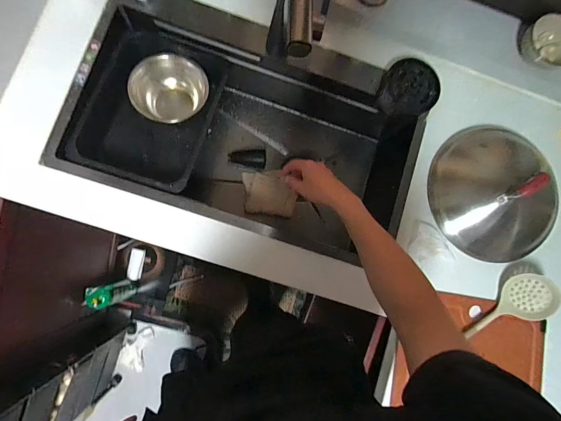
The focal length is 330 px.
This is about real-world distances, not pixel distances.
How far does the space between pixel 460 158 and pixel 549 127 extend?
33.3 cm

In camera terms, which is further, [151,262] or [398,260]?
[151,262]

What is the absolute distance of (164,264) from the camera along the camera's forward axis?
55.77 inches

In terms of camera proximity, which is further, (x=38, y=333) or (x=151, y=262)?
(x=151, y=262)

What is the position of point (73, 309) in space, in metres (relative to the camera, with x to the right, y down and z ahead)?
(-0.642, 0.307, 1.024)

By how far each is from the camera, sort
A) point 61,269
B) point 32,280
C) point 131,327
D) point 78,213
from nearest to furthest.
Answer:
point 78,213 < point 32,280 < point 61,269 < point 131,327

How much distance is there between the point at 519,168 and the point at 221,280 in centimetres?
118.3

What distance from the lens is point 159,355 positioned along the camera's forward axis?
1.412m

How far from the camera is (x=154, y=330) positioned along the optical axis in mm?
1410

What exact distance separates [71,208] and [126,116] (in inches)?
9.85

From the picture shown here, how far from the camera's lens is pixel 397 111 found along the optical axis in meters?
0.751

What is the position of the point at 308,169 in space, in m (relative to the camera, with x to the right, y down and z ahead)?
(0.053, -0.078, 0.622)

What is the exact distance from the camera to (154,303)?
1406 millimetres

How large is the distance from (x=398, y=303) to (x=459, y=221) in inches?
13.10

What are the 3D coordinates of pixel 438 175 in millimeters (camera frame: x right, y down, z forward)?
(345, -77, 720)

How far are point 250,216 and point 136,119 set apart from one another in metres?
0.371

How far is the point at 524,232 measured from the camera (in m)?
0.738

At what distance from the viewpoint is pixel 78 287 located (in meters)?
1.069

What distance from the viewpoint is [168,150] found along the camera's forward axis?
80.1cm

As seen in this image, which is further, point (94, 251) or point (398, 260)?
point (94, 251)

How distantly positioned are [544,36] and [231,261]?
82.4cm

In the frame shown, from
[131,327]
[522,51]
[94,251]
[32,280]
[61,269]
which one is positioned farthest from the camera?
[131,327]

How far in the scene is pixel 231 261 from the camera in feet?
2.276
